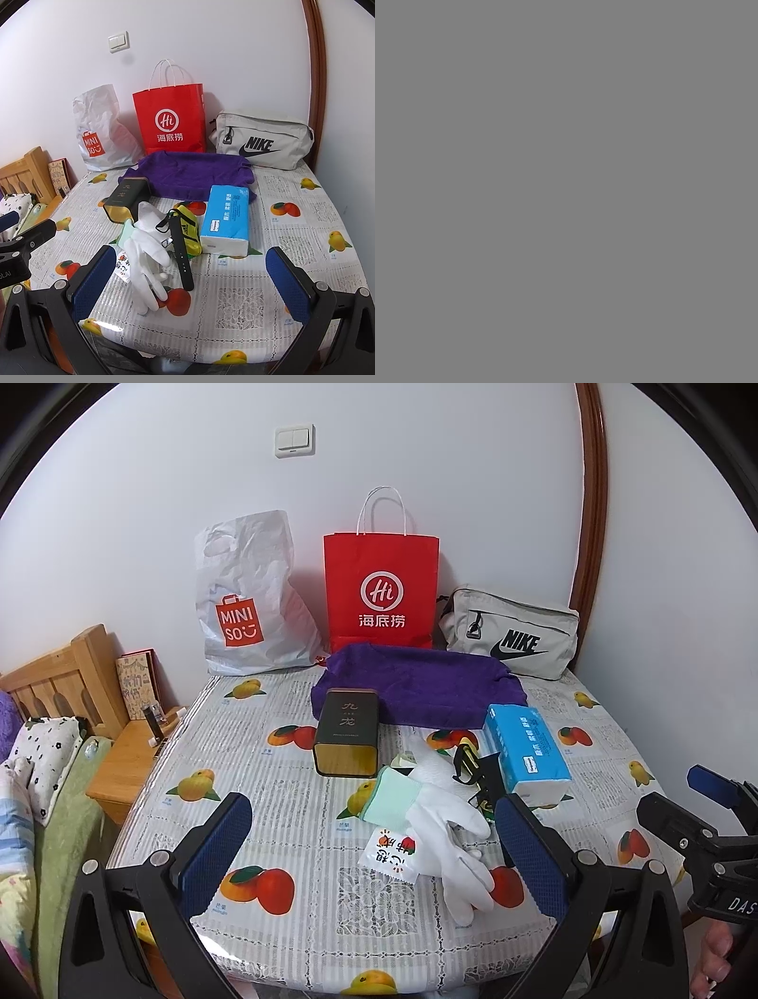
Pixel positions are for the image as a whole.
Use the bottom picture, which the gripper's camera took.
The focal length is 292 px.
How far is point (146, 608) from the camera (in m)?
0.599
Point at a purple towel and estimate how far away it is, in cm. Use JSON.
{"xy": [417, 687], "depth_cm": 55.0}
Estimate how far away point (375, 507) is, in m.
0.545
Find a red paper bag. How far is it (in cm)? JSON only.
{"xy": [381, 587], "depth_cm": 54.5}
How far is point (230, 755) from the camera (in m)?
0.400
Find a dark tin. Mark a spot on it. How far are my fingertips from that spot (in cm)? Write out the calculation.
Where the fingertips would meet: at (373, 788), depth: about 13.1 cm
Dark tin: at (348, 734), depth: about 35.7 cm
Ahead = object depth - fingertip depth = 35.7 - 13.1 = 22.6 cm
Right of the fingertips: about -3.1 cm
Down from the fingertips: about -0.8 cm
Distance = sqrt(ahead^2 + right^2 + down^2) = sqrt(22.6^2 + (-3.1)^2 + (-0.8)^2) = 22.8 cm
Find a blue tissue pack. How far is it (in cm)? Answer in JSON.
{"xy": [526, 748], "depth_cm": 34.5}
